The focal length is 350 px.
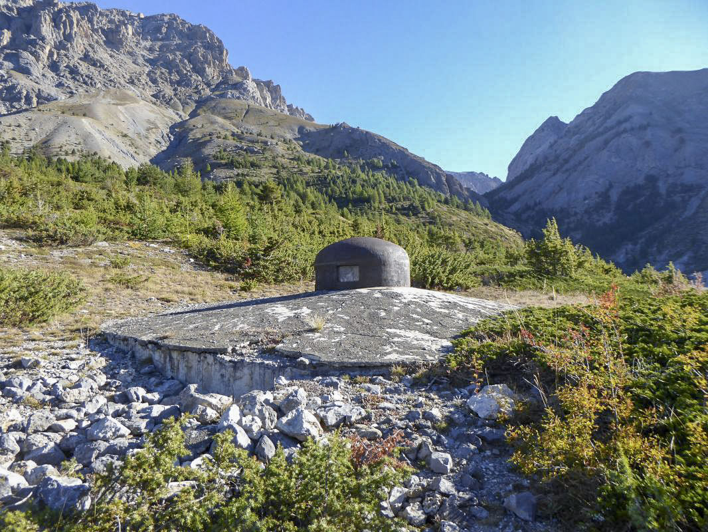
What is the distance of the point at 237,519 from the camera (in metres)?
2.36

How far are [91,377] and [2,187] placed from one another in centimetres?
2407

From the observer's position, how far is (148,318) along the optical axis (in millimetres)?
9828

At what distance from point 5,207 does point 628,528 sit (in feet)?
89.2

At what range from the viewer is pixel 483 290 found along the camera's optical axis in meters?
19.7

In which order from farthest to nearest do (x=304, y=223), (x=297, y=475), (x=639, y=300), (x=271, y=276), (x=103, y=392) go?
1. (x=304, y=223)
2. (x=271, y=276)
3. (x=639, y=300)
4. (x=103, y=392)
5. (x=297, y=475)

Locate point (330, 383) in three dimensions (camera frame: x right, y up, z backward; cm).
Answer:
(-34, -167, -505)

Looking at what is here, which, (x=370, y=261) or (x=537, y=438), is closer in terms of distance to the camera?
(x=537, y=438)

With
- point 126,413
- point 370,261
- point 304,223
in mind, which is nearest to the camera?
point 126,413

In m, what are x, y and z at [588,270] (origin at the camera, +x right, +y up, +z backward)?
(16.92, -0.31, -25.61)

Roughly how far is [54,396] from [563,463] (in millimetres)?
6340

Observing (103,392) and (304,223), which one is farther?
(304,223)

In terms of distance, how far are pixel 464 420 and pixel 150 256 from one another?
19.2 m

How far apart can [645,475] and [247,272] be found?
61.9ft

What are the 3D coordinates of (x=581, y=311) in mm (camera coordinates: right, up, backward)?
(3958, -792, -6164)

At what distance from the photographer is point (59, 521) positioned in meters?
2.34

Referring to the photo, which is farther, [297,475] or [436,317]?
[436,317]

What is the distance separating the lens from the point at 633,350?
430 cm

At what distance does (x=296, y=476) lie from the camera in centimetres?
274

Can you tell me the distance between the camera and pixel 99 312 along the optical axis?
1081 centimetres

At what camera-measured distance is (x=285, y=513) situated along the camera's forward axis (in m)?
2.52

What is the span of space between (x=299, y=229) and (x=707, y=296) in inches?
1093

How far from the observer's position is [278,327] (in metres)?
7.38
